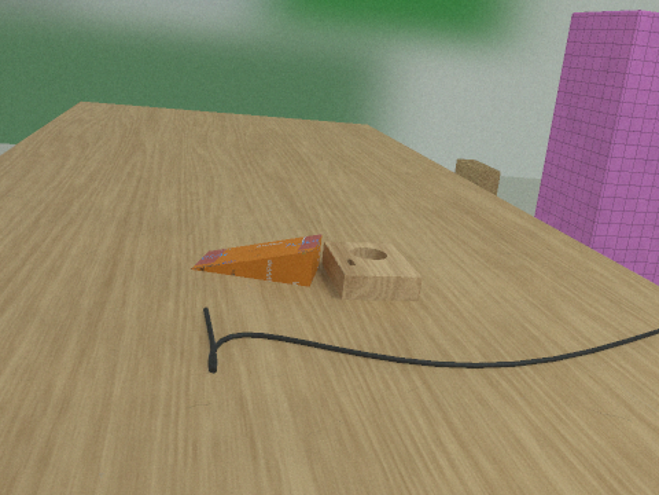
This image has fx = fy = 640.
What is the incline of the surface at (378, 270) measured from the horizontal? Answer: 2 deg
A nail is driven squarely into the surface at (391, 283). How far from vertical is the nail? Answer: 89 deg
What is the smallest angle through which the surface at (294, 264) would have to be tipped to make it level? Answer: 90 deg
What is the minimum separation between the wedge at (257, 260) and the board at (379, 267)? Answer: 4 mm
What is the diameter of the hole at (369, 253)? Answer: 27 mm
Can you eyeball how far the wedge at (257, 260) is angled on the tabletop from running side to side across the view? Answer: 7 deg
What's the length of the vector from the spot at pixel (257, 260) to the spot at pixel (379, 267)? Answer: 83 mm
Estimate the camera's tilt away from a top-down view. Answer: 72 deg
